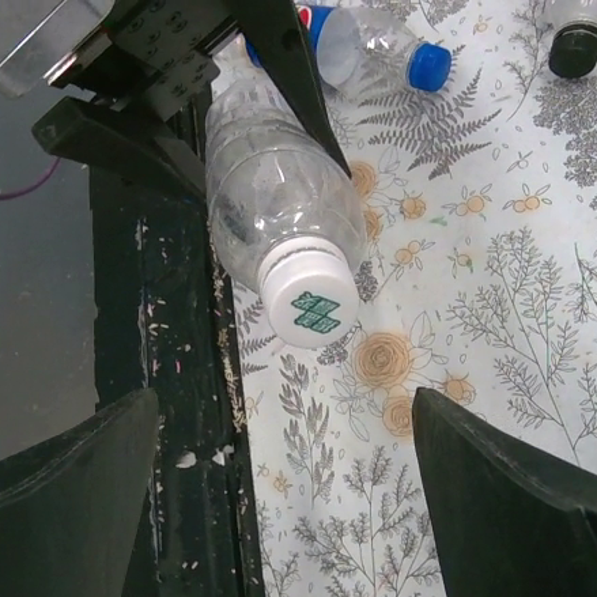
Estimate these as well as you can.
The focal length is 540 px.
Compared with panning right, does panning the camera left carry more or less chance of the dark cap @ (578,44) blocking the middle of the view? less
Working left-to-right across the frame, which of the dark cap @ (578,44) and the white cap @ (309,293) gets handled last, the white cap @ (309,293) or the dark cap @ (578,44)? the dark cap
If the items were numbered upward starting from the bottom of the picture, which of the white cap @ (309,293) or the dark cap @ (578,44) gets the larger number? the dark cap
When the gripper slides sideways to push the blue cap @ (430,64), which side of the gripper trails, right or left, from the camera's view? left
Shifting the gripper to the camera's left: is that moving closer to the blue cap @ (430,64)? no
Dragging both straight at the camera, does the dark cap @ (578,44) reach it before the white cap @ (309,293)? no
